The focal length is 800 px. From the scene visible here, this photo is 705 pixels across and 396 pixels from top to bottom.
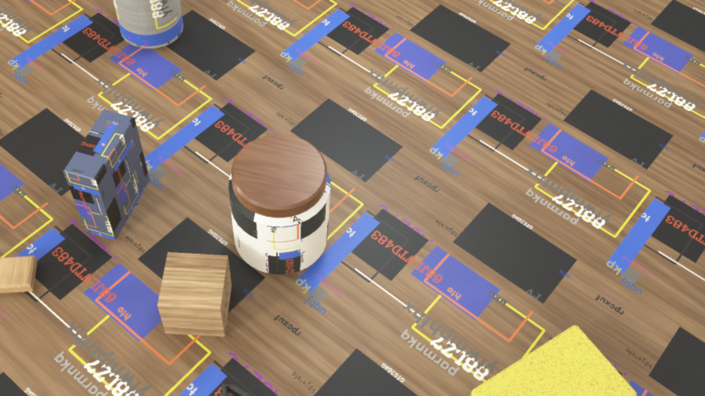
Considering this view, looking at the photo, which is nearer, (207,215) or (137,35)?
(207,215)

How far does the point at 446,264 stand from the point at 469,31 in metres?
0.31

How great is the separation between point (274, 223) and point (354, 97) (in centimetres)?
23.9

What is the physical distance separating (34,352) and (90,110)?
0.26 m

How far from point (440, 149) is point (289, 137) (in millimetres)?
191

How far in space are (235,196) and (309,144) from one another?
7.3 cm

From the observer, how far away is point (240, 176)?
0.63 meters

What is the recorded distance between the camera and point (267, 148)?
65.1 centimetres

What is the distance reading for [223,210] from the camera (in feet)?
2.41

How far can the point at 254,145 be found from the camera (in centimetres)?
65.1

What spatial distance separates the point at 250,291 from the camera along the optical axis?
685 mm

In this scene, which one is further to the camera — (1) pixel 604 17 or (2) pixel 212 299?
(1) pixel 604 17

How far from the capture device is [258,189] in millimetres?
626

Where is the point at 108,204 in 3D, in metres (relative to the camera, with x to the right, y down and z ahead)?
(-0.204, 0.006, 0.672)

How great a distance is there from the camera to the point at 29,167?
0.75 metres

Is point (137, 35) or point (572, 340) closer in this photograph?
point (572, 340)

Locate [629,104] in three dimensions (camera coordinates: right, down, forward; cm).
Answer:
(29.0, -9.7, 84.1)

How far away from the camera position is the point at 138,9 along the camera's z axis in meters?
0.80

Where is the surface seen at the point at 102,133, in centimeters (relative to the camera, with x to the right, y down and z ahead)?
(-20.6, -5.4, 66.4)

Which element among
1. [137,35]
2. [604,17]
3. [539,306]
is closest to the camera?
[539,306]

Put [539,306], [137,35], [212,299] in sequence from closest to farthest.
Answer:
[212,299] < [539,306] < [137,35]

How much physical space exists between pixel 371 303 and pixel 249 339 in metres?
0.11

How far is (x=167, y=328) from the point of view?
2.136 ft
